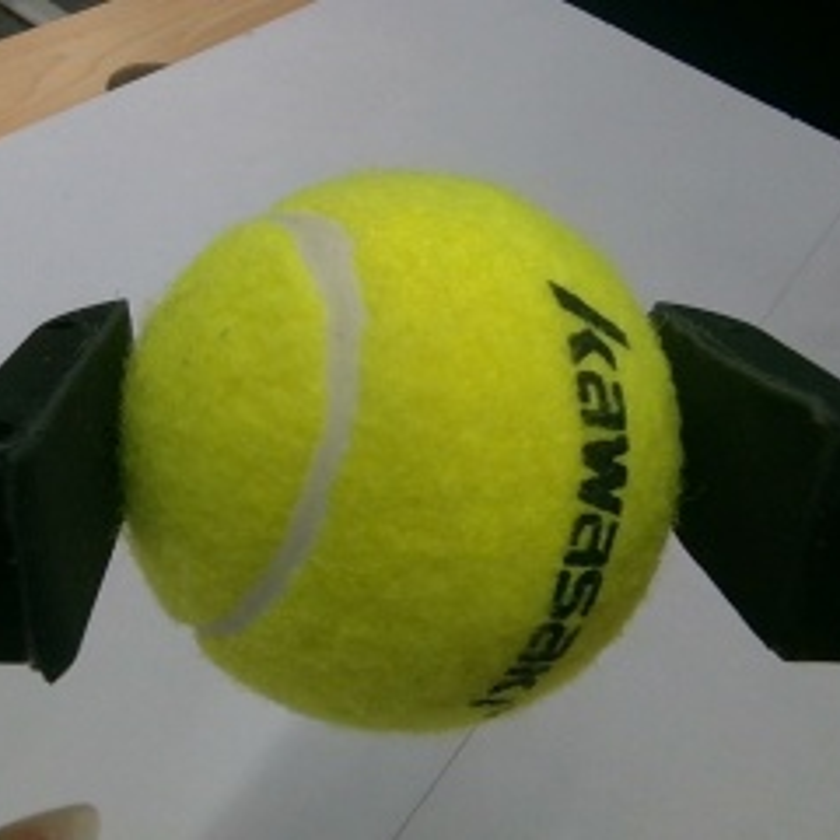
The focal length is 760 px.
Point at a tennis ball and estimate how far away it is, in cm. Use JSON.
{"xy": [404, 418], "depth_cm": 7.6}
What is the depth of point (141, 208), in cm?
31.9
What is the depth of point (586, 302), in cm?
8.4
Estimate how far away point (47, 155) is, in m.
0.331
